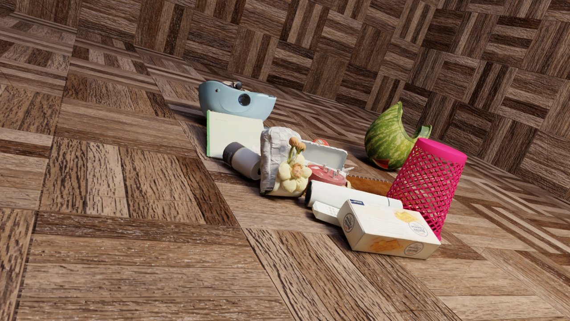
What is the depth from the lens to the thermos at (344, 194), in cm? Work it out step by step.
Edge pixels: (305, 198), (401, 202)
Physical size across the line of sight ≈ 23.4 cm
Size in pixels = √((401 − 305)² + (202 − 198)²) = 96 px
Focal length ≈ 410 px
Distance from the camera = focal length × physical size ÷ size in pixels = 410 × 23.4 ÷ 96 = 99.9 cm
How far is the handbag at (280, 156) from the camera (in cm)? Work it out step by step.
Edge pixels: (285, 127), (285, 196)
Physical size across the line of sight ≈ 16.5 cm
Size in pixels = 196 − 127 = 69 px
Distance from the camera = focal length × physical size ÷ size in pixels = 410 × 16.5 ÷ 69 = 98.0 cm
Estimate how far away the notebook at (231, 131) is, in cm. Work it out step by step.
Edge pixels: (206, 129), (264, 129)
Physical size across the line of sight ≈ 17.1 cm
Size in pixels = 264 − 206 = 58 px
Distance from the camera = focal length × physical size ÷ size in pixels = 410 × 17.1 ÷ 58 = 120.9 cm
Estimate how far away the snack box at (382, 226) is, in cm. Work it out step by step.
Edge pixels: (339, 225), (440, 242)
Physical size across the line of sight ≈ 22.4 cm
Size in pixels = √((440 − 339)² + (242 − 225)²) = 102 px
Distance from the camera = focal length × physical size ÷ size in pixels = 410 × 22.4 ÷ 102 = 90.0 cm
